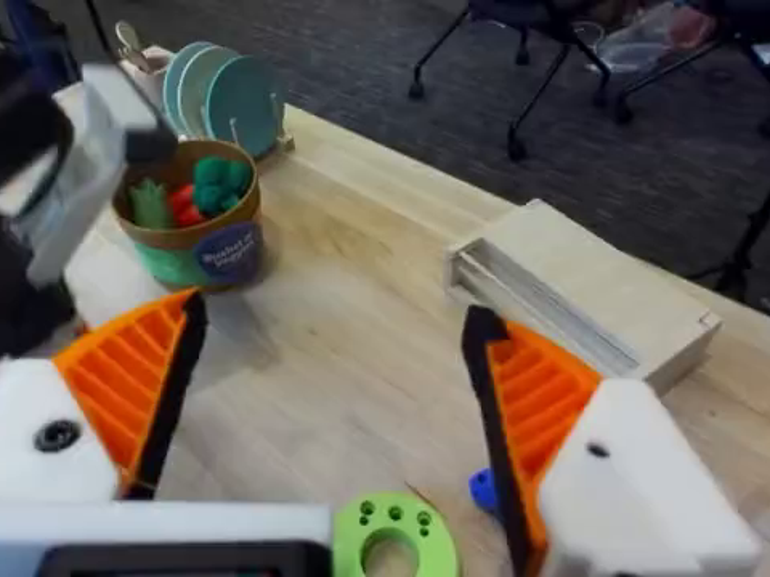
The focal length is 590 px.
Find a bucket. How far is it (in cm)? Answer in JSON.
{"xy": [206, 255], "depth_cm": 52.1}
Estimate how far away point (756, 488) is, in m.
0.398
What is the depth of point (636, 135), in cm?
209.7
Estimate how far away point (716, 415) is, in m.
0.437
